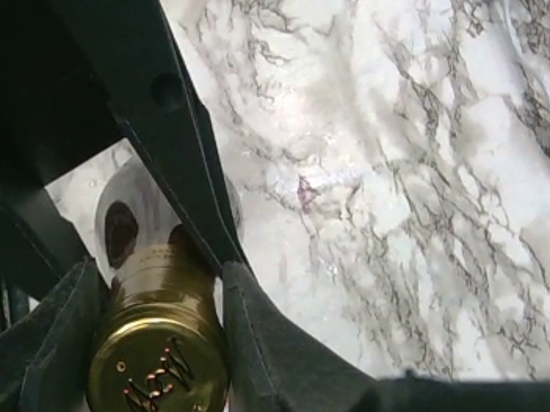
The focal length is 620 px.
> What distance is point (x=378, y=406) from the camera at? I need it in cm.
Somewhere near 4.1 cm.
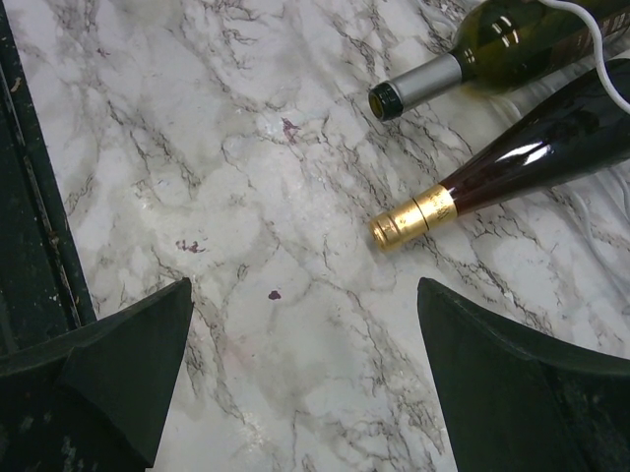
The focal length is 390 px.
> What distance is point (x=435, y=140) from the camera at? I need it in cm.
Somewhere near 34.0 cm.
